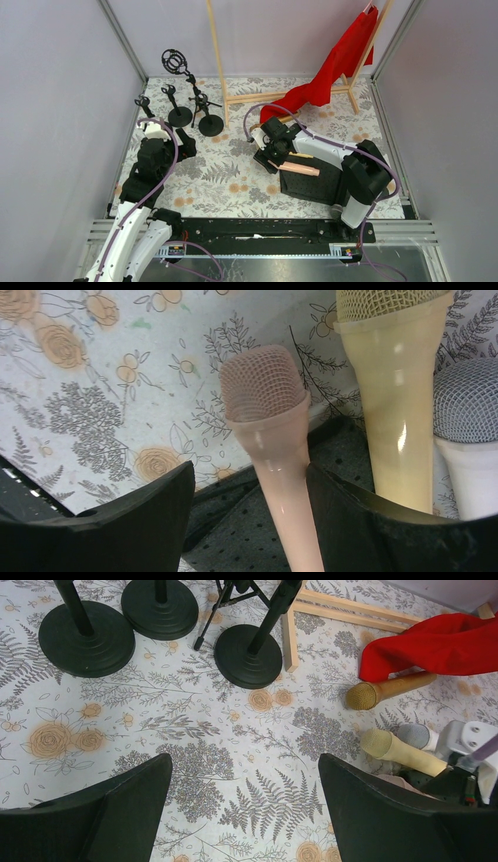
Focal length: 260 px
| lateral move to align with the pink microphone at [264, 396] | right 0.006 metres |
